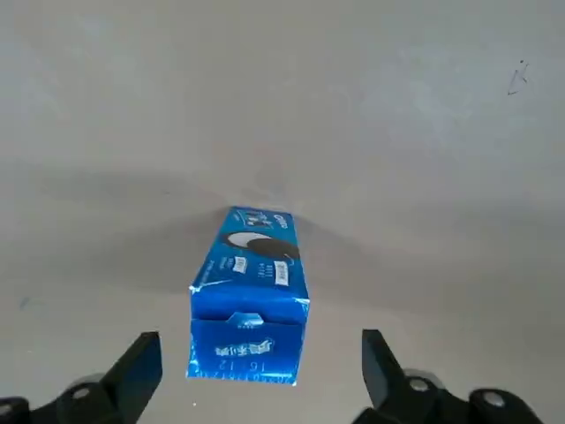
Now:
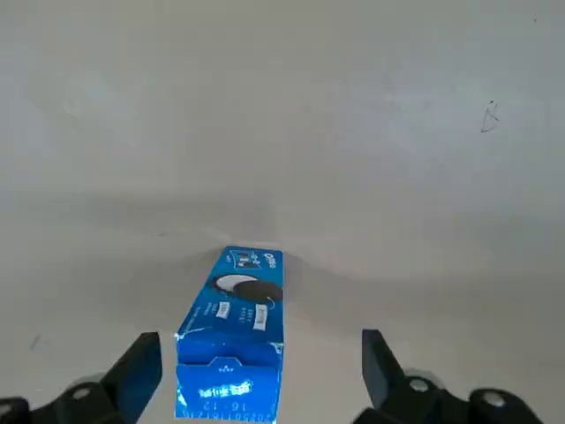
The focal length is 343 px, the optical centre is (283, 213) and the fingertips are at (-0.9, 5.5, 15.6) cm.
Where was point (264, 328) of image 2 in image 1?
[287, 284]
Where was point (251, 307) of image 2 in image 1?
[269, 263]
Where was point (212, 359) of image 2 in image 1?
[231, 315]
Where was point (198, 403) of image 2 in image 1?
[213, 362]
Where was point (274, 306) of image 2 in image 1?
[294, 263]
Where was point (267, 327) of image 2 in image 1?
[290, 282]
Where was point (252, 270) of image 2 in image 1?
[264, 229]
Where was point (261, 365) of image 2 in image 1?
[285, 322]
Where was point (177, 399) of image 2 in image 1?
[189, 359]
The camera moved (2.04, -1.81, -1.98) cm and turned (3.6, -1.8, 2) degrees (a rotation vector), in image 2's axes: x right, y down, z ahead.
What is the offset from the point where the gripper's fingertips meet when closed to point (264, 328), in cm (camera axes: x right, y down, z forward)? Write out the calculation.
Same point in image 1: (287, 284)
Lens distortion: small
Without the rotation = (287, 284) rotated by (-3.6, 1.8, -2) degrees = (301, 307)
Parallax in x = 301 - 264 = 37 px
Pixels from centre = 301 - 283 = 18 px
Depth = (focal length · move right - pixels from centre · move ahead) / parallax = (343 · 2.04 - 18 · (-1.98)) / 37 = (699.72 - (-35.64)) / 37 = 735.36 / 37 = 19.9 cm
Right of the camera = (x - centre x) · depth / focal length = (264 - 283) · 19.9 / 343 = -1.1 cm
Down from the camera = (y - centre y) · depth / focal length = (328 - 213) · 19.9 / 343 = 6.7 cm
From the fingertips = (right, down, depth) - fingertips = (-1.1, 6.7, 19.9) - (-0.9, 5.5, 15.6) = (-0.2, 1.2, 4.3) cm
Is that point where the fingertips would close? no
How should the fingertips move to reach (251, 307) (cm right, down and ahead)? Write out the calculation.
Same point in image 1: (269, 263)
Lens distortion: small
Without the rotation = (269, 263) rotated by (-3.6, 1.8, -2) degrees = (282, 285)
Parallax in x = 282 - 251 = 31 px
Pixels from centre = 282 - 283 = -1 px
Depth = (focal length · move right - pixels from centre · move ahead) / parallax = (343 · 2.04 - (-1) · (-1.98)) / 31 = (699.72 - 1.98) / 31 = 697.74 / 31 = 22.5 cm
Right of the camera = (x - centre x) · depth / focal length = (251 - 283) · 22.5 / 343 = -2.1 cm
Down from the camera = (y - centre y) · depth / focal length = (307 - 213) · 22.5 / 343 = 6.2 cm
From the fingertips = (right, down, depth) - fingertips = (-2.1, 6.2, 22.5) - (-0.9, 5.5, 15.6) = (-1.2, 0.7, 6.9) cm
Is that point where the fingertips would close? no
